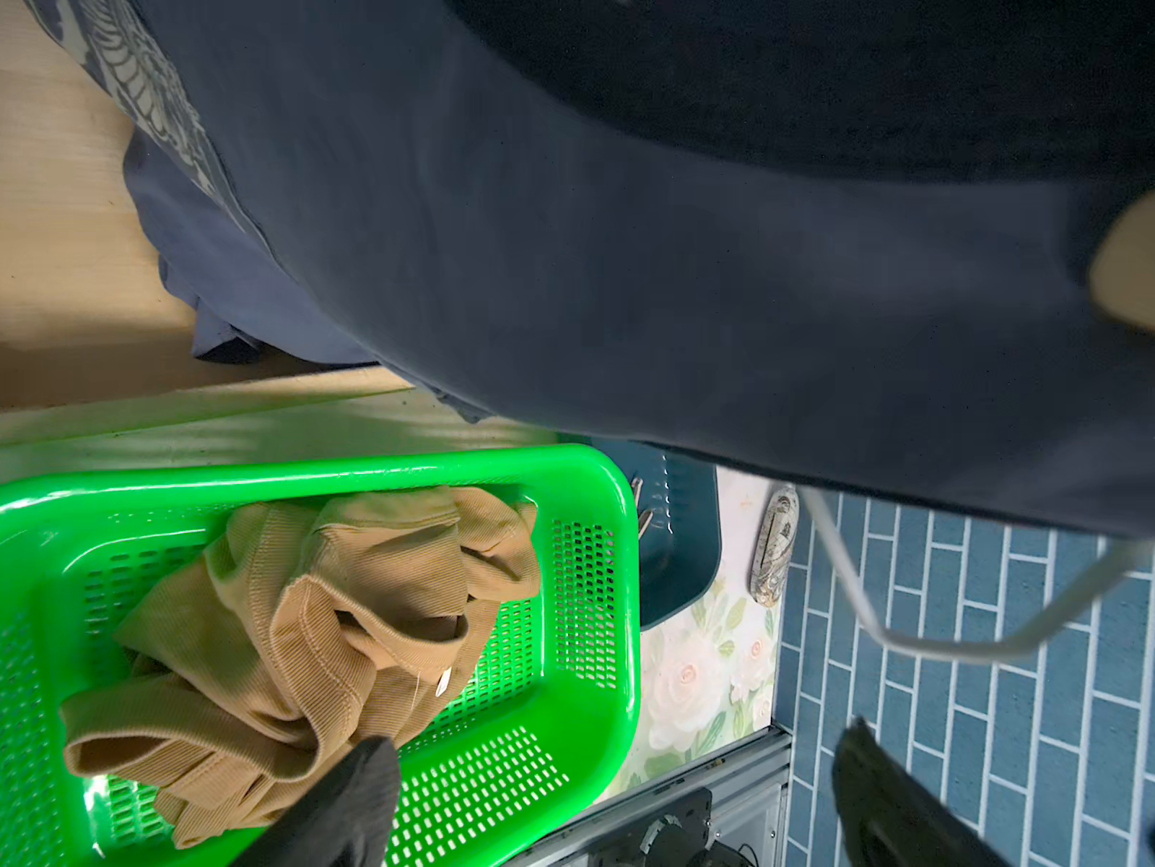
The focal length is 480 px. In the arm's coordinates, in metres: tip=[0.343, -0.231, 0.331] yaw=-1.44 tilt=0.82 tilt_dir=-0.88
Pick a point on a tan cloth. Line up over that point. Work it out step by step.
Tan cloth: at (312, 639)
Where the gripper would land: (337, 548)
Offset right in the picture ≈ -0.011 m
Offset up in the picture ≈ -0.046 m
Picture right, in the arm's axes = (cos(yaw), sin(yaw)) = (cos(-1.44), sin(-1.44)) = (0.130, -0.991)
Picture up, in the arm's axes = (-sin(yaw), cos(yaw)) = (0.991, 0.130)
Move = offset right × picture right + offset up × picture up = -0.011 × (0.130, -0.991) + (-0.046) × (0.991, 0.130) = (-0.047, 0.005) m
New position = tip + move = (0.343, -0.231) + (-0.047, 0.005) = (0.296, -0.226) m
Distance to move = √((-0.047)² + 0.005²) = 0.047 m
Lined up before the move (within 0.02 m)? 0.047 ≥ 0.02, so no
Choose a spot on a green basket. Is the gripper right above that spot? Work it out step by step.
Green basket: at (52, 552)
Where the gripper would land: (337, 548)
Offset right in the picture ≈ -0.109 m
Offset up in the picture ≈ 0.001 m
Picture right, in the arm's axes = (cos(yaw), sin(yaw)) = (cos(-1.44), sin(-1.44)) = (0.130, -0.991)
Picture up, in the arm's axes = (-sin(yaw), cos(yaw)) = (0.991, 0.130)
Move = offset right × picture right + offset up × picture up = -0.109 × (0.130, -0.991) + 0.001 × (0.991, 0.130) = (-0.013, 0.108) m
New position = tip + move = (0.343, -0.231) + (-0.013, 0.108) = (0.330, -0.123) m
Distance to move = √((-0.013)² + 0.108²) = 0.109 m
Lined up (within 0.02 m)? 0.109 ≥ 0.02, so no
